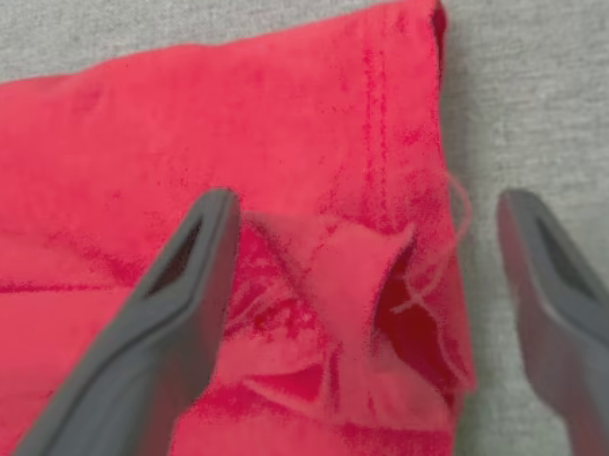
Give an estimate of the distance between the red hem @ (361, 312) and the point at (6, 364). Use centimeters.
8.1
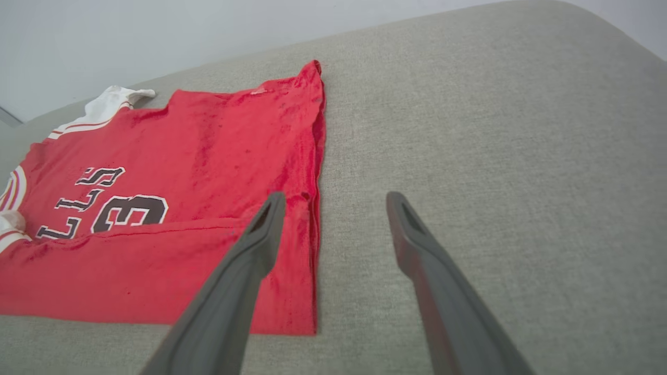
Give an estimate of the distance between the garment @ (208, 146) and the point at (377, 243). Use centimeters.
19.2
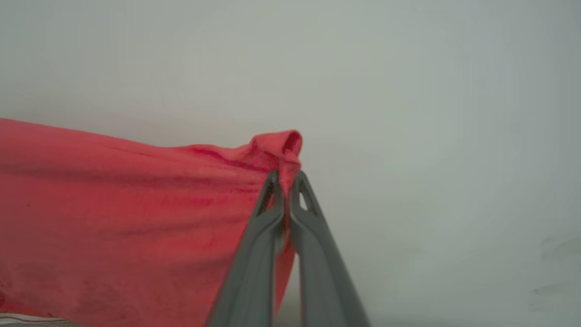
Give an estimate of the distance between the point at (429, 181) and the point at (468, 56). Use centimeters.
13.3
